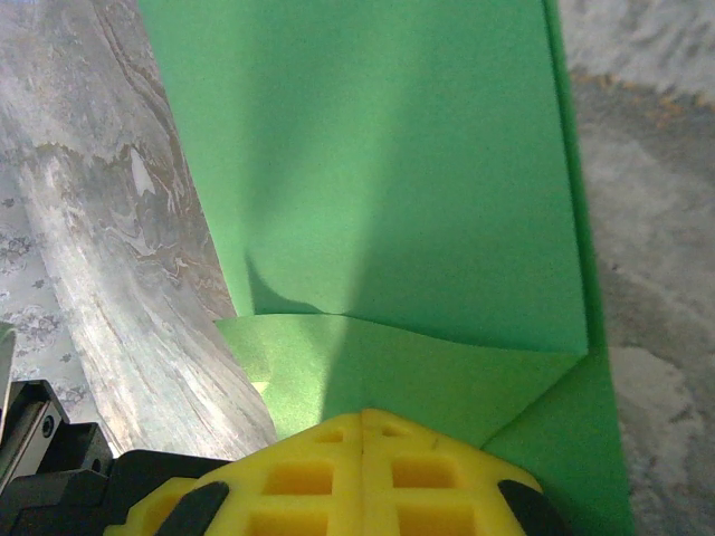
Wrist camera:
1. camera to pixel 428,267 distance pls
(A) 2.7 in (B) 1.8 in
(A)
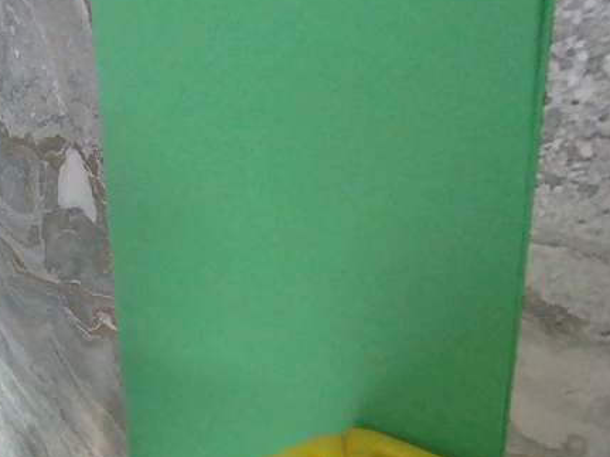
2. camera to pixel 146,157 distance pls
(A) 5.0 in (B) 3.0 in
(A)
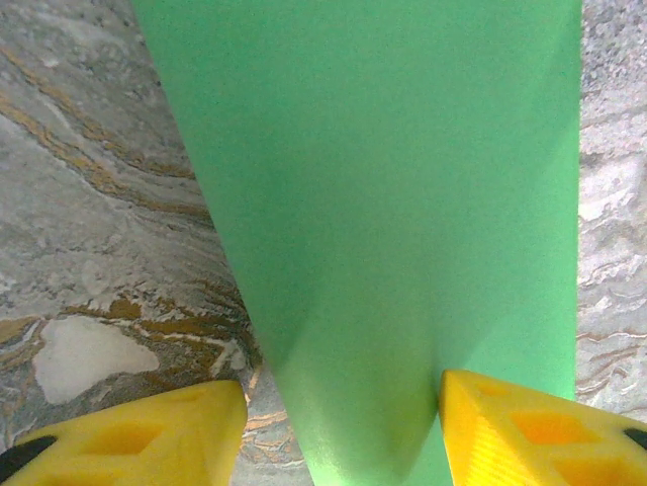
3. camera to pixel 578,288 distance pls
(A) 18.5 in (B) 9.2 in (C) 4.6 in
(C)
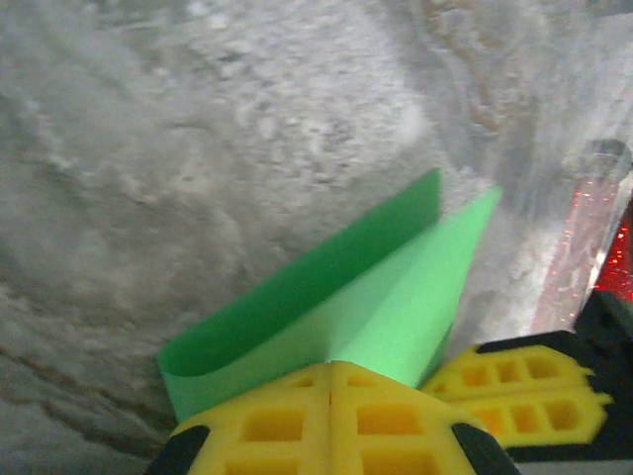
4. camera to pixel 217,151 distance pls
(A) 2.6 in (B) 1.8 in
(A)
